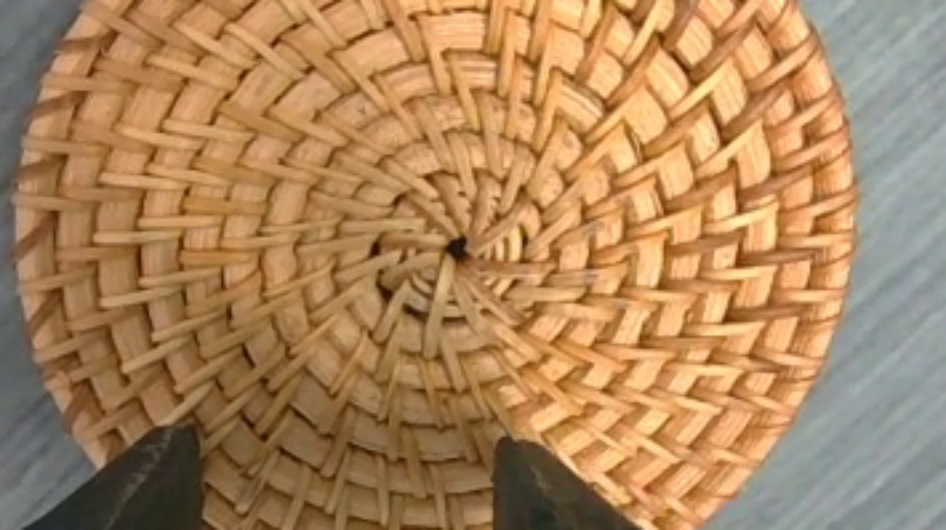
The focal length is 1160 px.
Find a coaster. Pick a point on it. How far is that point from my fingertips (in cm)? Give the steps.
Where the fingertips would meet: at (342, 454), depth ≈ 14.9 cm
Coaster: at (435, 190), depth ≈ 13.9 cm
Ahead = object depth − fingertip depth = 13.9 − 14.9 = -1.0 cm
Right of the fingertips ≈ 1.1 cm
Down from the fingertips ≈ -3.3 cm
Distance = √(ahead² + right² + down²) = √((-1.0)² + 1.1² + (-3.3)²) = 3.6 cm
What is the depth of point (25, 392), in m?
0.153
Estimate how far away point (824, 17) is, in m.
0.147
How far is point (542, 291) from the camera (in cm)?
14.3
